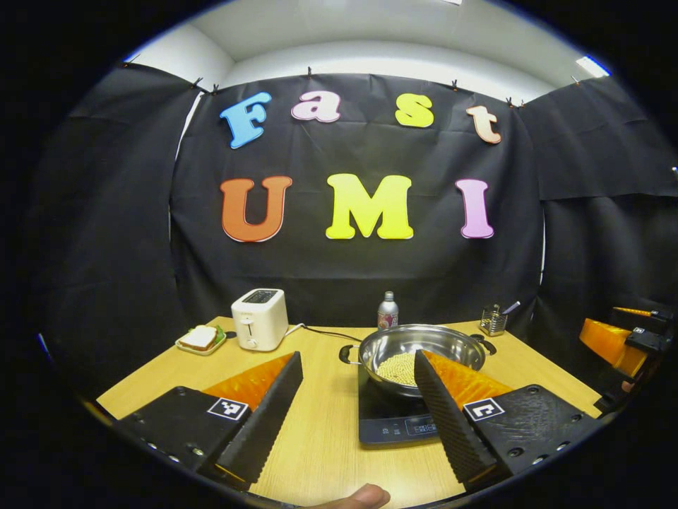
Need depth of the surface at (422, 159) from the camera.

87 cm.

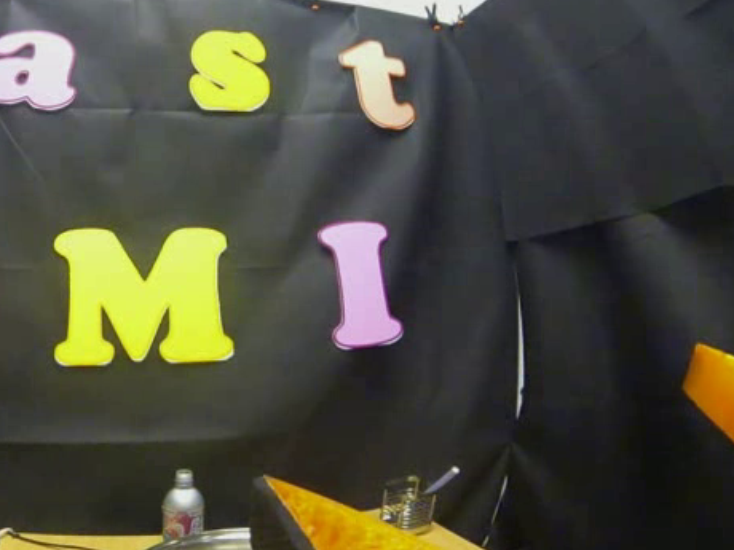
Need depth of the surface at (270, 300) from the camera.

103 cm.

